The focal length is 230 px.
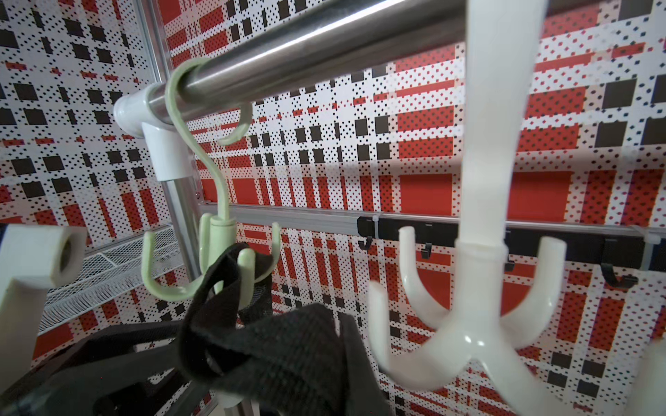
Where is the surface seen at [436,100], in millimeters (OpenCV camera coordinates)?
(125, -120, 288)

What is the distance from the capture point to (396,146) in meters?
0.326

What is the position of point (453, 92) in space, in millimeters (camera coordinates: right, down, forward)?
(141, -124, 278)

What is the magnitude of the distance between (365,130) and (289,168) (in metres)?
0.158

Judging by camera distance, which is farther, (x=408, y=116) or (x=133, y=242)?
(x=133, y=242)

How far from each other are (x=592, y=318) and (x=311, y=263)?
1.343 ft

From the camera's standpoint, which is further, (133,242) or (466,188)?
(133,242)

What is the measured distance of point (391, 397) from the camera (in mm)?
488

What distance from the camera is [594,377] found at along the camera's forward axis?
30.3 centimetres

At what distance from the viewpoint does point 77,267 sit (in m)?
0.144

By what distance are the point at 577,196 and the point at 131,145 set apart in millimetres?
706

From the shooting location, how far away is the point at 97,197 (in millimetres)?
423

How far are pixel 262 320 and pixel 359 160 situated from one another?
0.309 m

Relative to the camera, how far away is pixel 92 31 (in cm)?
40.5

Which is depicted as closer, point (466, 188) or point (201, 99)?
point (466, 188)

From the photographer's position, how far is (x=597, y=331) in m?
0.285

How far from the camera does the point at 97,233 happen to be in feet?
1.388
